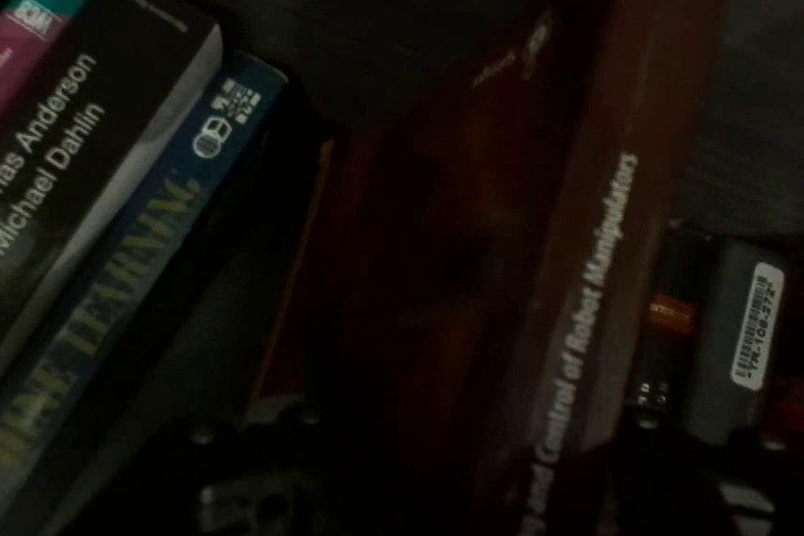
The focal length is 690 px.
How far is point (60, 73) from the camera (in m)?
0.192
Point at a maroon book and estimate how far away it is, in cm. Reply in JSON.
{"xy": [601, 279], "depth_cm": 10.6}
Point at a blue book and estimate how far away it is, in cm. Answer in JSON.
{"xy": [81, 344], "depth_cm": 19.9}
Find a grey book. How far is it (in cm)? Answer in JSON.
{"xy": [724, 344], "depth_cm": 23.7}
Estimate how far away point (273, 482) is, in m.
0.116
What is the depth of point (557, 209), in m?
0.108
